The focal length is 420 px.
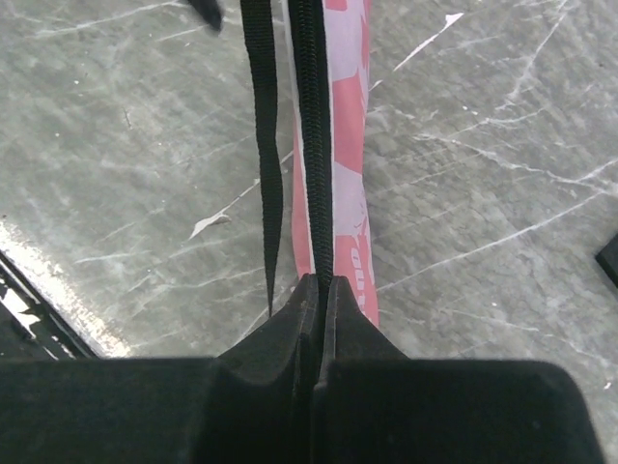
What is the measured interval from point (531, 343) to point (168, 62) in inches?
15.24

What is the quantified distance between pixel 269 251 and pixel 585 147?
321 millimetres

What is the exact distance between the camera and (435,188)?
0.361 meters

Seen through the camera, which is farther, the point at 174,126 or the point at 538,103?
the point at 538,103

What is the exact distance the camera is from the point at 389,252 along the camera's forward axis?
1.135ft

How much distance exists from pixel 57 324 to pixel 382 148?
11.10 inches

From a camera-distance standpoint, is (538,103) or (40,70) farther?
(538,103)

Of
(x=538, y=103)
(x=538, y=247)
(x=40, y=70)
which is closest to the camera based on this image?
(x=40, y=70)

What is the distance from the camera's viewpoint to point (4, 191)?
31.8 centimetres

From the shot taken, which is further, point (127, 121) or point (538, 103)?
point (538, 103)

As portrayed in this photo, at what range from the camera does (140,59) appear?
0.346m

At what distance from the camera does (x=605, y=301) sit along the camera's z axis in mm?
364

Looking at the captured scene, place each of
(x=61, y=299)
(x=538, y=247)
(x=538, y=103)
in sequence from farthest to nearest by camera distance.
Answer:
(x=538, y=103) > (x=538, y=247) > (x=61, y=299)

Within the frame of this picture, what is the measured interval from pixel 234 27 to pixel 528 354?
1.238ft

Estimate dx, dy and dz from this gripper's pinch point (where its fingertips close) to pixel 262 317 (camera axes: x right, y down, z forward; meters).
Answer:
(-0.041, 0.048, 0.177)

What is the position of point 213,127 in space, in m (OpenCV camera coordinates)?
(-0.076, -0.085, 0.345)

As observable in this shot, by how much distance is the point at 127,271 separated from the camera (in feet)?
1.049

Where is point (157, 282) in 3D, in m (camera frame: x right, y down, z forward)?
(-0.112, 0.038, 0.321)

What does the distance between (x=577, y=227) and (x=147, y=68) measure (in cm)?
40.3

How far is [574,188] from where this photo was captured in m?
0.378

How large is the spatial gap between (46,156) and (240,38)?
17.8cm

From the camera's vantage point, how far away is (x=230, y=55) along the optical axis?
14.02 inches

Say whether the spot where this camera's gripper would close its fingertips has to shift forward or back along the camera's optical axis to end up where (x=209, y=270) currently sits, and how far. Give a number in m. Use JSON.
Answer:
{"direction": "forward", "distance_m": 0.177}

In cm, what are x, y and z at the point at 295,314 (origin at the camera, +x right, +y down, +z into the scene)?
(-0.3, 2.0, 10.3)

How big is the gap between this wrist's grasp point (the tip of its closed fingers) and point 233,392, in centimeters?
11.0

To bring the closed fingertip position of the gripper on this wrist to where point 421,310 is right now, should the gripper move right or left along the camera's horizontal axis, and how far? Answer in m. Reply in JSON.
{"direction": "right", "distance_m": 0.088}

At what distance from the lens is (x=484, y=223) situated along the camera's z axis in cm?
36.1
